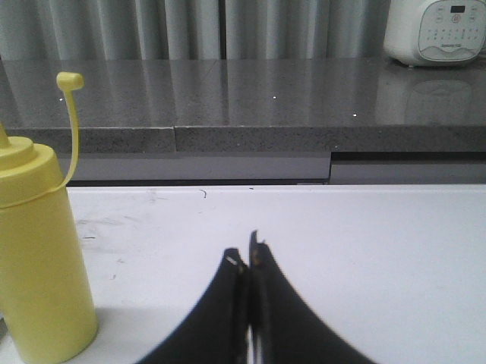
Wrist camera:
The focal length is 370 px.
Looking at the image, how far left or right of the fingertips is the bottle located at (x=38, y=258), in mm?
140 mm left
